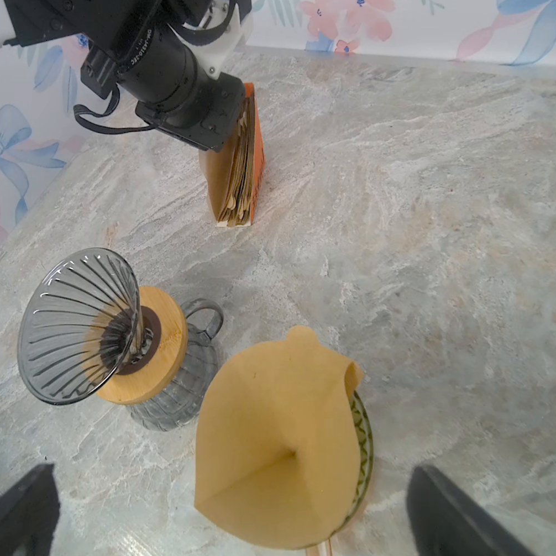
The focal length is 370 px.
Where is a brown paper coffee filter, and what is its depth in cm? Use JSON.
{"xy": [278, 459], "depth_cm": 25.0}
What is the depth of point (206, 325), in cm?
43.9
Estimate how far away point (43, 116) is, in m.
0.69
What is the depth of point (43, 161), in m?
0.71
